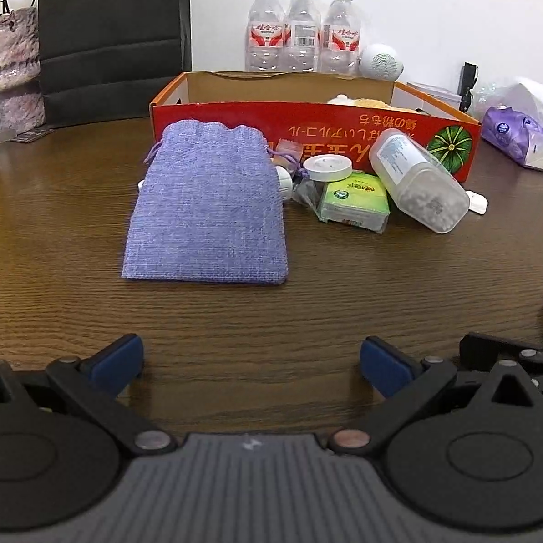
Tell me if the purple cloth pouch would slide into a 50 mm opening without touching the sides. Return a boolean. False
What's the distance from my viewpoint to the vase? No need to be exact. Approximately 415 mm.
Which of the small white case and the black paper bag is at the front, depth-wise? The small white case.
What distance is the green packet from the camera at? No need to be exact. Approximately 237 mm.
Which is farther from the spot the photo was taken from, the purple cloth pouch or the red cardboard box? The red cardboard box.
